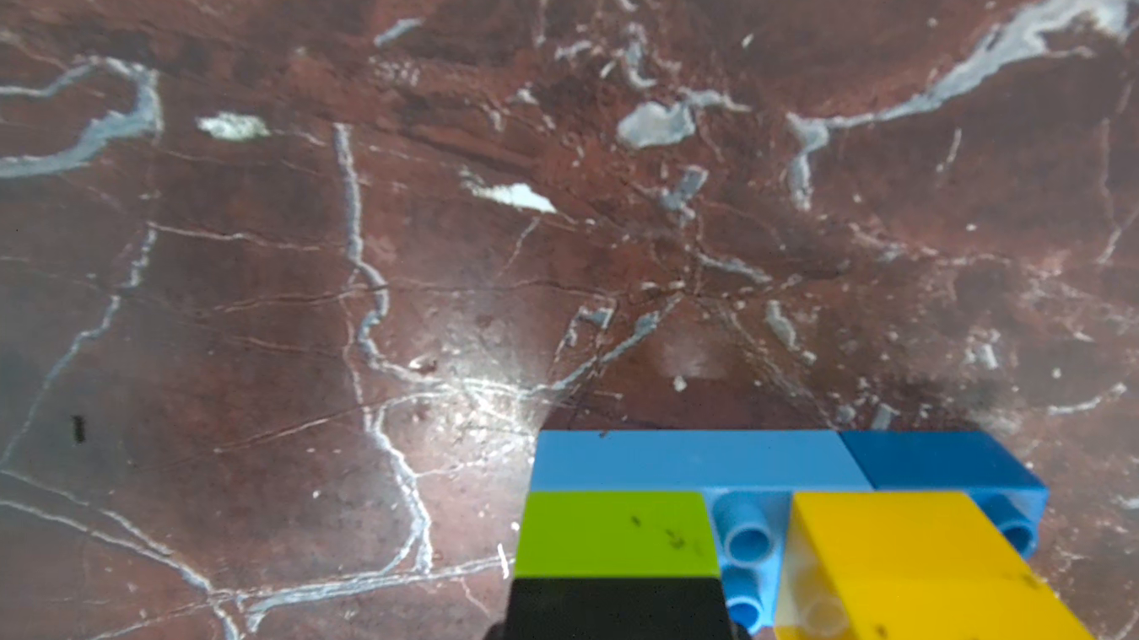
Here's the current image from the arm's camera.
- Depth estimate for the clamped lime-green brick seen at (584, 533), please. Round it. Reply in plain English.
- Maybe 4 inches.
